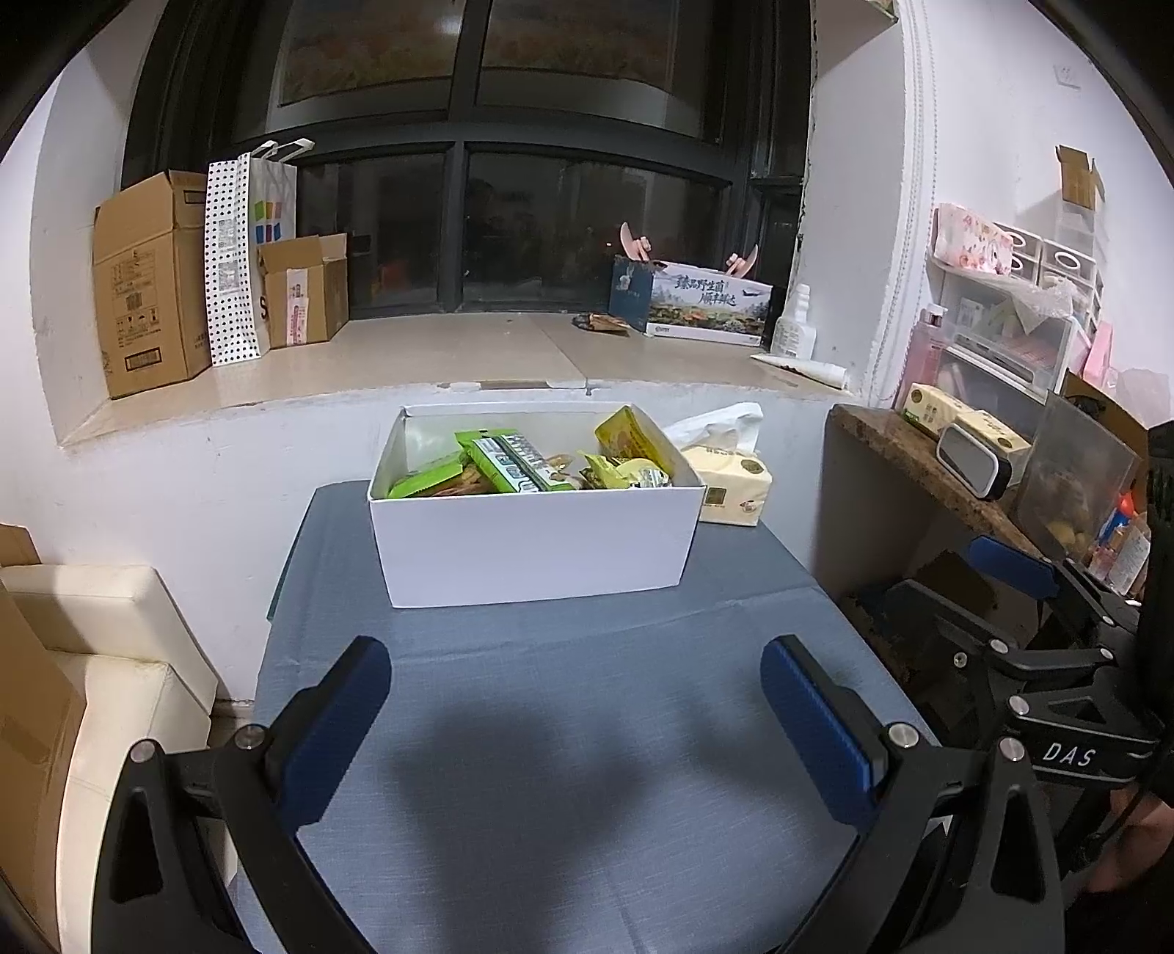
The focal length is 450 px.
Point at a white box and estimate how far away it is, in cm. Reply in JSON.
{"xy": [495, 548], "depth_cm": 37.0}
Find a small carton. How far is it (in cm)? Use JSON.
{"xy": [303, 306], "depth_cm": 66.3}
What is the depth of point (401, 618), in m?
0.38
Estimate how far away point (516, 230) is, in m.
0.91
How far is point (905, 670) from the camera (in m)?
0.86
